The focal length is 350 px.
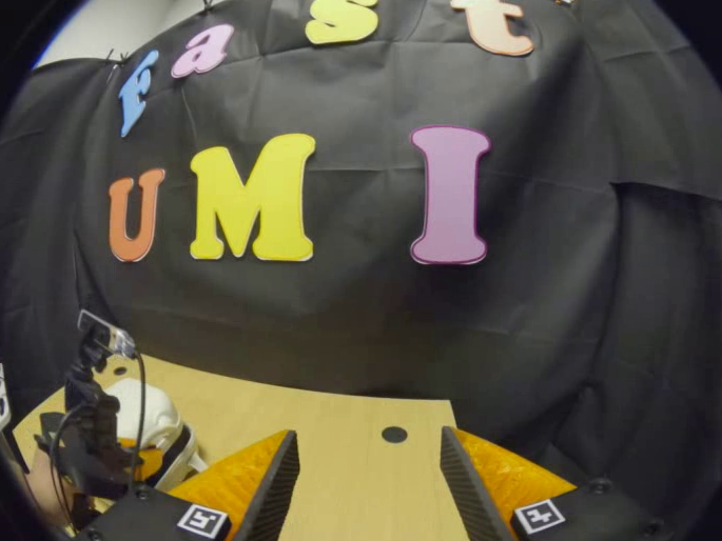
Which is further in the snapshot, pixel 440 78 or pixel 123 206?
pixel 123 206

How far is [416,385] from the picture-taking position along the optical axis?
765 mm

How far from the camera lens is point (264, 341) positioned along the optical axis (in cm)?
79.5

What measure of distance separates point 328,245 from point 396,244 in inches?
5.57

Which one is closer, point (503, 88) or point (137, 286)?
point (503, 88)

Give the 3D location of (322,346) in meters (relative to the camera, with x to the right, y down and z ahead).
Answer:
(-0.090, 0.197, 0.774)

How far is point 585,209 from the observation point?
674 mm

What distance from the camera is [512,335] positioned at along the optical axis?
72.2 centimetres

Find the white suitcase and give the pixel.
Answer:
(152,423)

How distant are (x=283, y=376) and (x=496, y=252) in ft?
1.984

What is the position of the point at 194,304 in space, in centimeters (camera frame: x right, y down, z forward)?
(-42.9, 8.7, 81.4)

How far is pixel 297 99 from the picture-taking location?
69.1cm

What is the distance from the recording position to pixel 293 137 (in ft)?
2.291

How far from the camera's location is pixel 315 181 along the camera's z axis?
70.5cm

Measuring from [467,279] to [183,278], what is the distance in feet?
2.262

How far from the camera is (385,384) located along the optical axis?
77.4cm

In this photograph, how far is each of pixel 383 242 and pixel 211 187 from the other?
1.418ft
